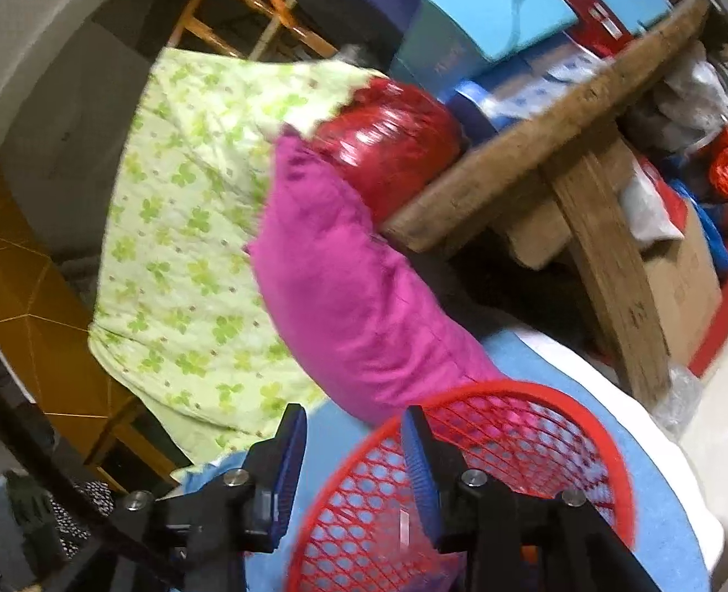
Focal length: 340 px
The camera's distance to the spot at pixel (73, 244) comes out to 267.0 cm.
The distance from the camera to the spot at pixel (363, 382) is 32.8 cm.
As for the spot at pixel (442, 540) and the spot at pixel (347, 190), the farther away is the spot at pixel (347, 190).
